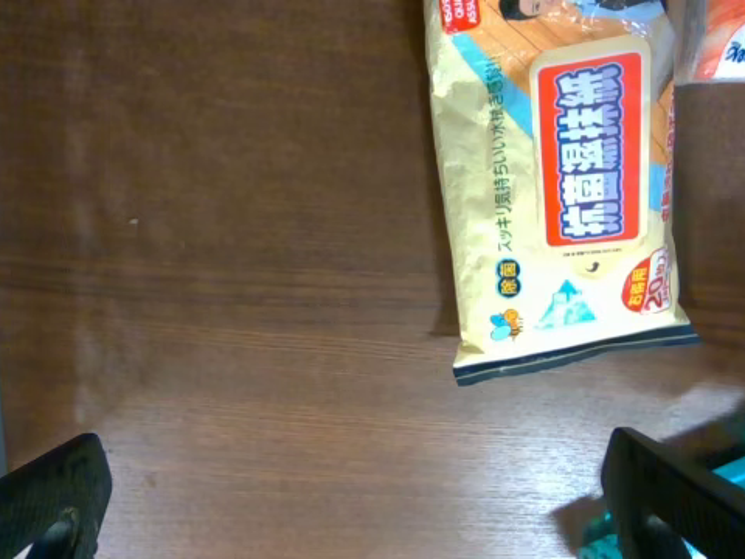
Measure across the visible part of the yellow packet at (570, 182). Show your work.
True size ≈ 10.8 cm
Edge pixels: (444, 192), (671, 175)
Size in pixels = √((671 − 444)² + (192 − 175)²) = 228 px
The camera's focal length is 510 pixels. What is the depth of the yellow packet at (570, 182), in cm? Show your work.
Depth = focal length × true size ÷ size in pixels = 510 × 10.8 ÷ 228 = 24.2 cm
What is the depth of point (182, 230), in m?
0.271
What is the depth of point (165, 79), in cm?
25.3
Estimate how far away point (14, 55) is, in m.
0.246
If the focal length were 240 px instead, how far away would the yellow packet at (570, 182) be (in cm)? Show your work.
Depth = focal length × true size ÷ size in pixels = 240 × 10.8 ÷ 228 = 11.4 cm
